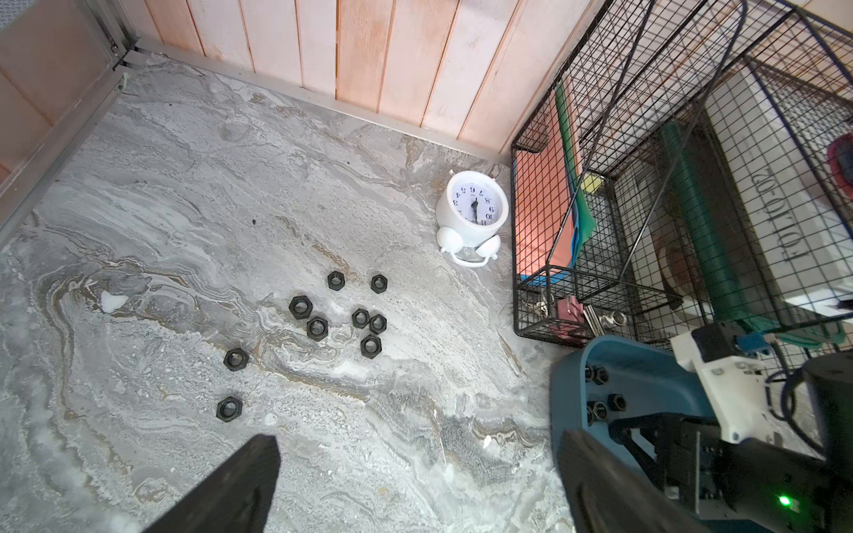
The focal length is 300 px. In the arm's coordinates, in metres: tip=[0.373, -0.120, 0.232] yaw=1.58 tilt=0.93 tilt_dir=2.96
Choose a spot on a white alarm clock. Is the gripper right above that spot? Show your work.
White alarm clock: at (472, 209)
Going straight down, the gripper lands at: (361, 427)
Gap right in the picture ≈ 0.119 m
Gap up in the picture ≈ 0.236 m
Picture right, in the arm's axes = (cos(yaw), sin(yaw)) = (cos(1.58), sin(1.58)) = (-0.009, 1.000)
Picture up, in the arm's axes = (-sin(yaw), cos(yaw)) = (-1.000, -0.009)
Move = gap right * picture right + gap up * picture up = 0.119 * (-0.009, 1.000) + 0.236 * (-1.000, -0.009) = (-0.237, 0.117) m
Target = tip + move = (0.373, -0.120) + (-0.237, 0.117) = (0.136, -0.003) m
Distance to move = sqrt((-0.237)^2 + 0.117^2) = 0.264 m
Lined up (within 0.02 m)? 0.264 >= 0.02, so no
